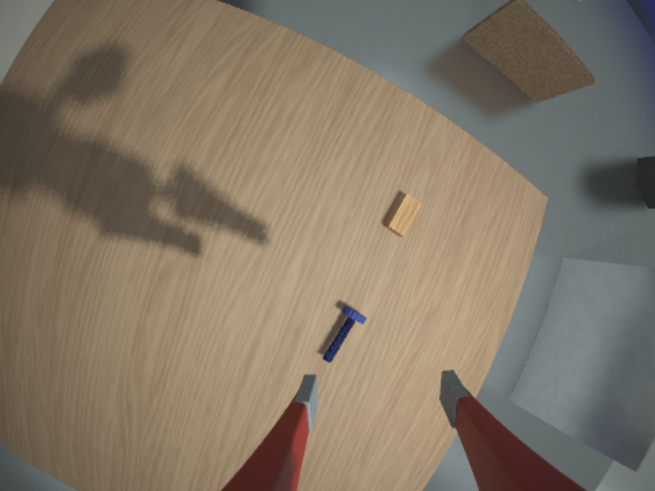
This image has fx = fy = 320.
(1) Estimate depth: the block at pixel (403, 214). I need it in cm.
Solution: 35.5cm
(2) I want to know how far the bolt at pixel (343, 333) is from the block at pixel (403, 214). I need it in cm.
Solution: 15.2cm
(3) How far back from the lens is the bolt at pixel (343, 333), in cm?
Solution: 34.3cm
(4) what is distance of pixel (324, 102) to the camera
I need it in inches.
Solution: 13.4in
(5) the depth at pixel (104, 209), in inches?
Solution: 11.4in
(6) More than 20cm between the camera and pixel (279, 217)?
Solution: yes
